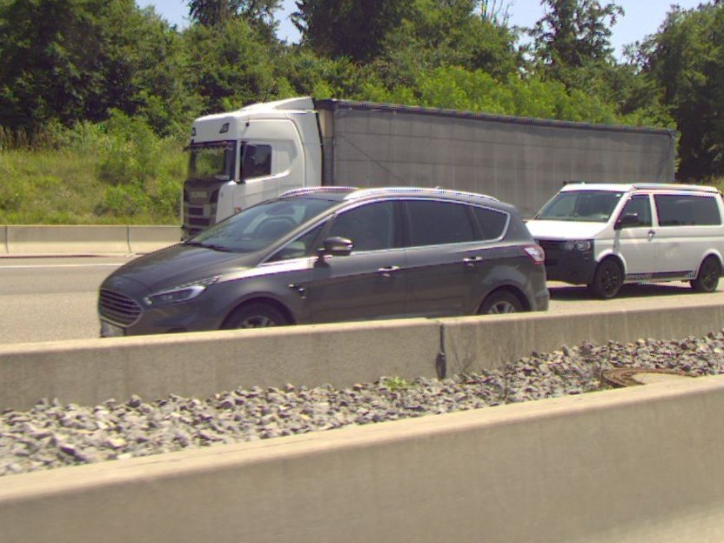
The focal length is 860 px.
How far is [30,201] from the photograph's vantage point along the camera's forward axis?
86.7 ft

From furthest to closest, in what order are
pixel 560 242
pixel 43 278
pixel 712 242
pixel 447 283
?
pixel 712 242
pixel 43 278
pixel 560 242
pixel 447 283

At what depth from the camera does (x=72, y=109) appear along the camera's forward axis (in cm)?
4296

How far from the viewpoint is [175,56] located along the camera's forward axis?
153 ft

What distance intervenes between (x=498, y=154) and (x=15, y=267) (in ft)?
43.5

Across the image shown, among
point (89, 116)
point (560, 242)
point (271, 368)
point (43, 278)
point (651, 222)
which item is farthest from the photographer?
point (89, 116)

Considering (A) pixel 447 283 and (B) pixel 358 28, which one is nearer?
(A) pixel 447 283

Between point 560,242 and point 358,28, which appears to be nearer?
point 560,242

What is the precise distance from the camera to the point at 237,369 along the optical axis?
440cm

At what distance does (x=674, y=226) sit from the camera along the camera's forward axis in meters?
16.8

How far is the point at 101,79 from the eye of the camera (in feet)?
146

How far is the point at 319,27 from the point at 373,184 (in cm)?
5572

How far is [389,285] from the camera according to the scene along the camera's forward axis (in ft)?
26.5

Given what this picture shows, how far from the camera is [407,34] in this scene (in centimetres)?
7590

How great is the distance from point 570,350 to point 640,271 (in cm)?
520

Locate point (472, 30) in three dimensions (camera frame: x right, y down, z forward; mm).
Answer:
(8021, -17084, 63210)

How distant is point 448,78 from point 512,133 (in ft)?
78.3

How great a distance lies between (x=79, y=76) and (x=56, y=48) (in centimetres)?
228

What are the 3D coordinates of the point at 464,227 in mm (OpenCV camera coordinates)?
(1239, -537, 10850)

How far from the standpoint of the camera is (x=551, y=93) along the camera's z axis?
55.2 metres

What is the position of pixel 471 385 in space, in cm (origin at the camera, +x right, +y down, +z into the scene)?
(57, 58, 476)

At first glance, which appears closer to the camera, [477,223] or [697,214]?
[477,223]

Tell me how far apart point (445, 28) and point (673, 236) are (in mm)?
59669
